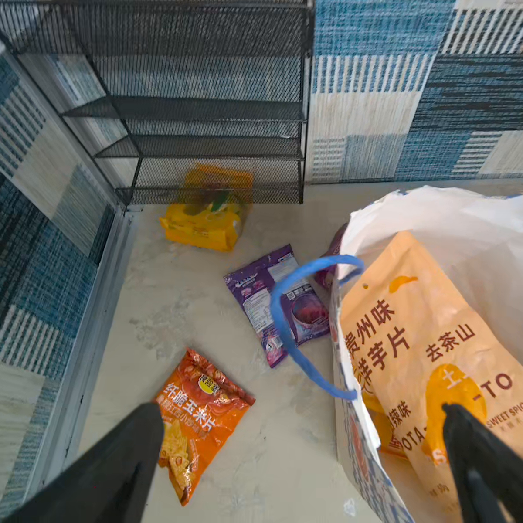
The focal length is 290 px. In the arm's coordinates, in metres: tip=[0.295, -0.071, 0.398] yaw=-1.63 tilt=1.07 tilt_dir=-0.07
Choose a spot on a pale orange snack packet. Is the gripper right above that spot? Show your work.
Pale orange snack packet: at (203, 405)
Where the gripper would land: (289, 457)
Error right in the image ≈ -0.123 m
Error up in the image ≈ 0.057 m
Image right, in the arm's axes = (cos(yaw), sin(yaw)) = (cos(-1.63), sin(-1.63)) = (-0.059, -0.998)
Image up, in the arm's axes = (-sin(yaw), cos(yaw)) = (0.998, -0.059)
Move = error right · image right + error up · image up = -0.123 · (-0.059, -0.998) + 0.057 · (0.998, -0.059) = (0.064, 0.119) m
New position = tip + move = (0.295, -0.071) + (0.064, 0.119) = (0.359, 0.048) m
Distance to move = √(0.064² + 0.119²) = 0.135 m
Lined up (within 0.02 m)? 0.135 ≥ 0.02, so no
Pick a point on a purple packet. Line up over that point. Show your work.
Purple packet: at (250, 282)
Where the gripper would land: (289, 457)
Error right in the image ≈ -0.075 m
Error up in the image ≈ 0.244 m
Image right, in the arm's axes = (cos(yaw), sin(yaw)) = (cos(-1.63), sin(-1.63)) = (-0.059, -0.998)
Image up, in the arm's axes = (-sin(yaw), cos(yaw)) = (0.998, -0.059)
Move = error right · image right + error up · image up = -0.075 · (-0.059, -0.998) + 0.244 · (0.998, -0.059) = (0.248, 0.060) m
New position = tip + move = (0.295, -0.071) + (0.248, 0.060) = (0.543, -0.011) m
Distance to move = √(0.248² + 0.060²) = 0.255 m
Lined up before the move (within 0.02 m)? 0.255 ≥ 0.02, so no
